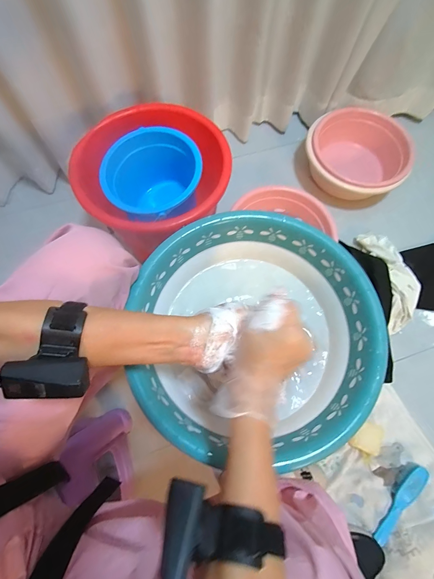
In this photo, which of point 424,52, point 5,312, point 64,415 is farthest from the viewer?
point 424,52

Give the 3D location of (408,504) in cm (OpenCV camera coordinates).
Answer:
(44.1, 49.5, 64.0)

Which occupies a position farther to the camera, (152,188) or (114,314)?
(152,188)

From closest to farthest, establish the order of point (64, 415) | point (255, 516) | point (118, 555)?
point (255, 516), point (118, 555), point (64, 415)

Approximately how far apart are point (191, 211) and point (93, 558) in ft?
1.74

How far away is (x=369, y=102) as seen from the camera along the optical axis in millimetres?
923

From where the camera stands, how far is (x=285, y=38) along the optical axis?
0.78 m

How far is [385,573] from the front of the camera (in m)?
0.59

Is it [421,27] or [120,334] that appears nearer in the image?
[120,334]

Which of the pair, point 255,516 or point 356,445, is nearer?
point 255,516

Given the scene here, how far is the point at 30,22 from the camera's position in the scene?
672 millimetres

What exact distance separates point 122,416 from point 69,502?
11.40 inches

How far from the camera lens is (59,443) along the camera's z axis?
41.3 centimetres

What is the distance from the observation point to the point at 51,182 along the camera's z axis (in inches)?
35.93

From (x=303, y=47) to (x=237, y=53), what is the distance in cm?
18.9

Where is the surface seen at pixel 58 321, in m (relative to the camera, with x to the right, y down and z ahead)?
(-0.156, 0.032, 0.275)

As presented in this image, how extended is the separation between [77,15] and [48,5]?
7.3 cm

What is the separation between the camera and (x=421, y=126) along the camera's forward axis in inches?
41.15

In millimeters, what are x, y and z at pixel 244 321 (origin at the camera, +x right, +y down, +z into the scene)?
(30, 35, 302)

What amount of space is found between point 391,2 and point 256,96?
1.248 feet

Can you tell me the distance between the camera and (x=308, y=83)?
2.878ft

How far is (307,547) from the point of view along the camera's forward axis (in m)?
0.26

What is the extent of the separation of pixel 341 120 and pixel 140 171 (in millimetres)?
685
